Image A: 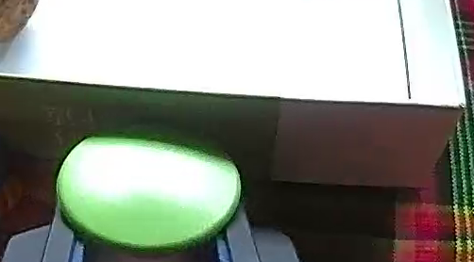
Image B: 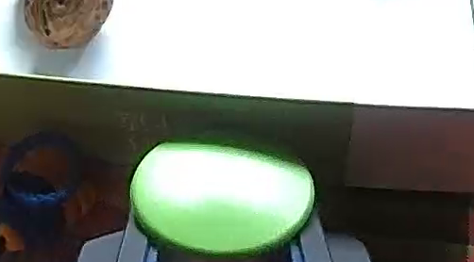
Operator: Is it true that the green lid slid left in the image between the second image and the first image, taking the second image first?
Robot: Yes
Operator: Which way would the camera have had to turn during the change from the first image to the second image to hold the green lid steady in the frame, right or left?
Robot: Right
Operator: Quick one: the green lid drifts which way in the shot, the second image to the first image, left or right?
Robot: Left
